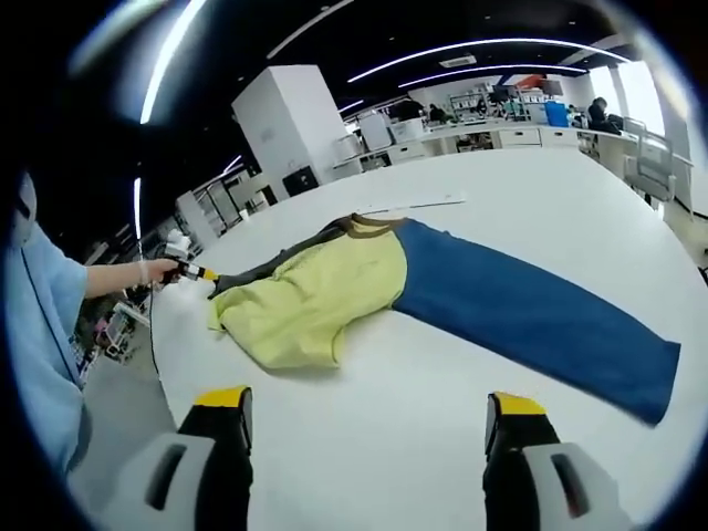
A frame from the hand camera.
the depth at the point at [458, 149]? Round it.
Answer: about 148 inches
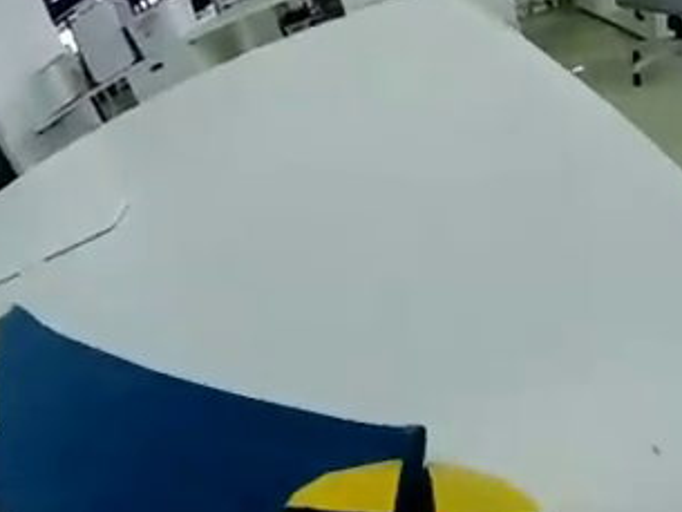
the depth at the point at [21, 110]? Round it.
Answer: about 90 inches
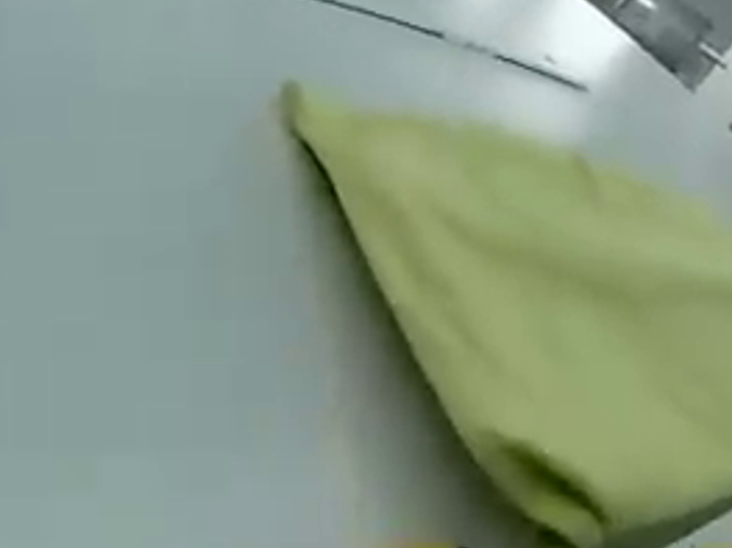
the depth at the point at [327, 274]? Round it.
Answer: about 7 inches
